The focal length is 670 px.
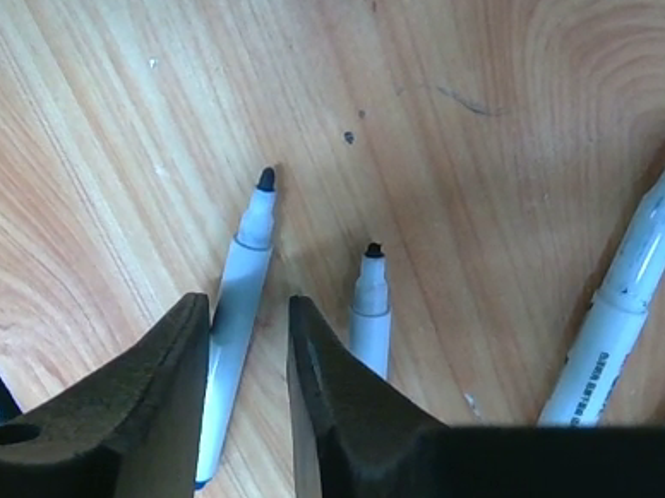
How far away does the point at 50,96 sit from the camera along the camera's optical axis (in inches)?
5.56

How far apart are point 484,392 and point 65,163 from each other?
108 mm

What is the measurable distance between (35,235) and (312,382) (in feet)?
0.309

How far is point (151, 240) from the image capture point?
0.151 meters

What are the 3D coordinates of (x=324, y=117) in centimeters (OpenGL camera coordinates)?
(-0.2, 2.6, -13.3)

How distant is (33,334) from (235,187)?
7.2 cm

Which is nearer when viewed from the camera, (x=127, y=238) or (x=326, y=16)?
(x=326, y=16)

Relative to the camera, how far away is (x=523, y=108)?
127 mm

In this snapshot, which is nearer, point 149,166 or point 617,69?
point 617,69

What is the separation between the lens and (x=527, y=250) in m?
0.138

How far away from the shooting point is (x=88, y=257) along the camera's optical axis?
156 millimetres

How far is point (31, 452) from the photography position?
0.209 ft

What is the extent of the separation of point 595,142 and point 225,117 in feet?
0.236

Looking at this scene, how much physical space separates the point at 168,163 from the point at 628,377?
10.8 cm

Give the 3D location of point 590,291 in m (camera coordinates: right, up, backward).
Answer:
(0.052, -0.009, -0.139)

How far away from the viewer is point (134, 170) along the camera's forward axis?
145 mm

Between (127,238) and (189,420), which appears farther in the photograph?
(127,238)

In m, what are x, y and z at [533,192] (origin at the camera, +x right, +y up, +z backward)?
(0.039, 0.011, -0.133)

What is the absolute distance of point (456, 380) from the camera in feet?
0.500

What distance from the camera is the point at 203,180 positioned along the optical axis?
0.470 ft
